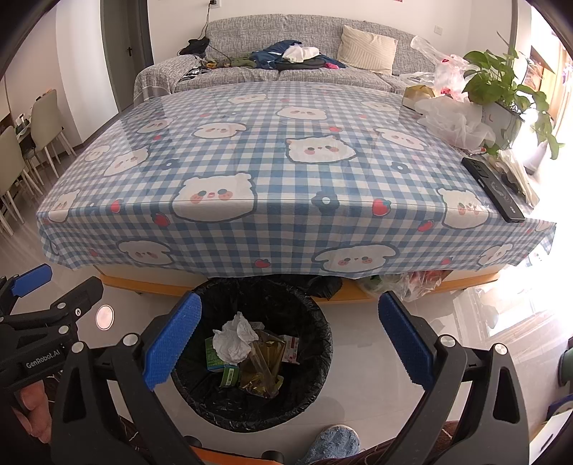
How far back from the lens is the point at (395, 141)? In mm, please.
346
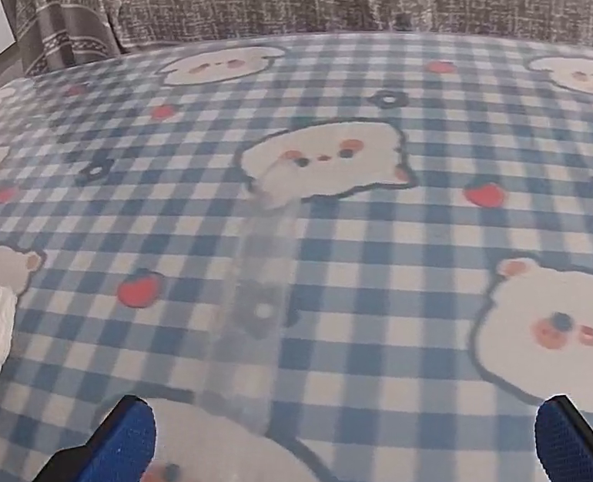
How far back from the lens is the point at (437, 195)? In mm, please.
250
